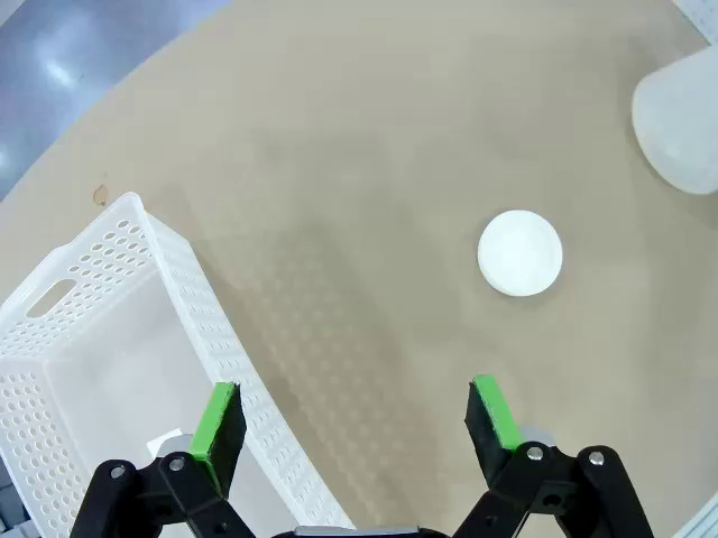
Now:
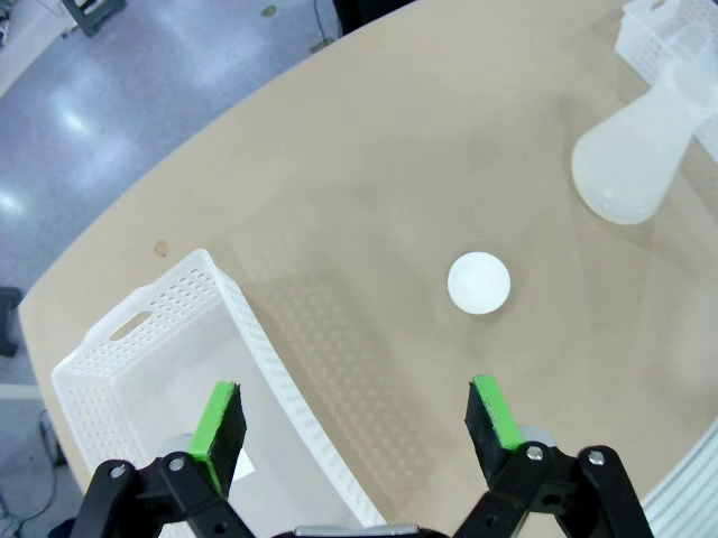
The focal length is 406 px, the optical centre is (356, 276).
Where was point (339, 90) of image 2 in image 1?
out of view
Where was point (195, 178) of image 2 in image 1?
[147, 106]
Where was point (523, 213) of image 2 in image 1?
[575, 165]
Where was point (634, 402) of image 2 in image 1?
[688, 415]
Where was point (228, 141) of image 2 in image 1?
[191, 60]
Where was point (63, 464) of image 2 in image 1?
hidden
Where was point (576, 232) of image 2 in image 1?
[637, 196]
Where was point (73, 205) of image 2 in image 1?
hidden
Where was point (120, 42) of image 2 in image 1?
out of view
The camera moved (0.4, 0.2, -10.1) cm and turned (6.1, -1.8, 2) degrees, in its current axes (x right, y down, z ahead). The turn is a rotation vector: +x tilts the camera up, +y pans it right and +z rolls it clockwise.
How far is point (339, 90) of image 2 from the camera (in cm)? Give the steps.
Match in image 1: out of view, so can't triangulate
Depth ≈ 40.8 cm
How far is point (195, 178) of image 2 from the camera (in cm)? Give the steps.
Match in image 1: (147, 106)
Lens distortion: too large to triangulate
Depth ≈ 40.9 cm
